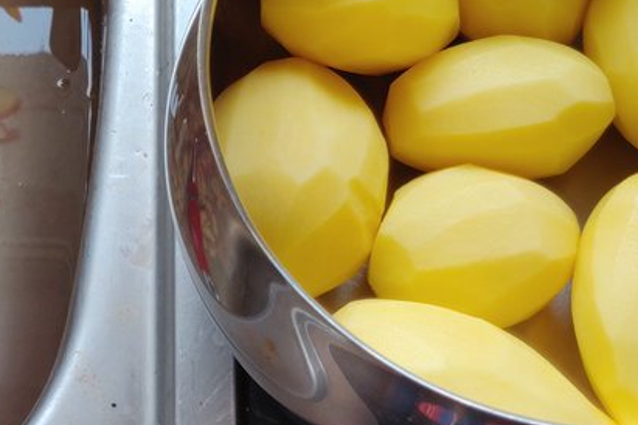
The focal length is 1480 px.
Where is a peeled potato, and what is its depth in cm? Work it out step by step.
Location: (468, 360)
Opposite edges: (342, 307), (610, 419)
Apparent size = √((610 - 342)² + (419 - 307)²) = 290 px
Real size ≈ 7.4 cm
Distance from the camera = focal length × real size / apparent size = 1480 × 7.4 / 290 = 37.8 cm
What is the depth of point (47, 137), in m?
0.62
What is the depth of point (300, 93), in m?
0.42
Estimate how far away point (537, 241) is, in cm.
40.2
